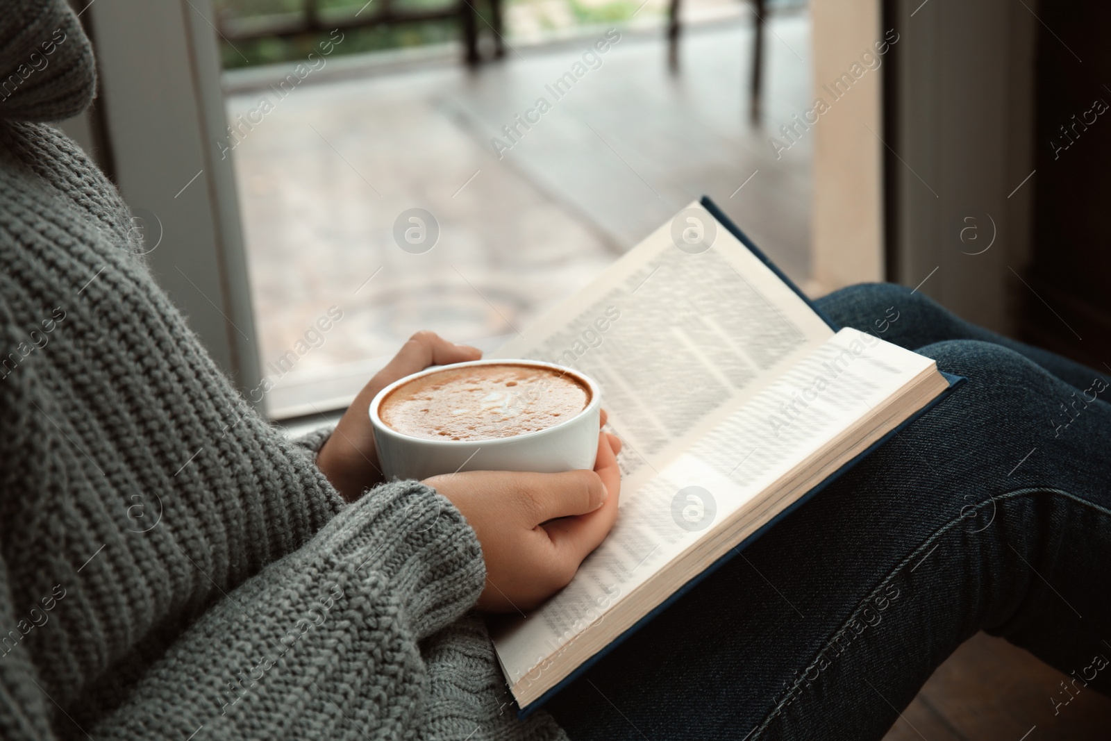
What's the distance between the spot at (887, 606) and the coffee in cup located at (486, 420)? 19.7 cm
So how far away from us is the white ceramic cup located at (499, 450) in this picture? 64.2 cm
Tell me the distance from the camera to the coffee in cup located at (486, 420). 66.7 cm
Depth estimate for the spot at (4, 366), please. 51.7 cm
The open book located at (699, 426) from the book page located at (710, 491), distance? 6.3 cm
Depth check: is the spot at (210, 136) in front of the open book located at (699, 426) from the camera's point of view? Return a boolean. False
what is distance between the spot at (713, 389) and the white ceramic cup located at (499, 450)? 13.5 cm
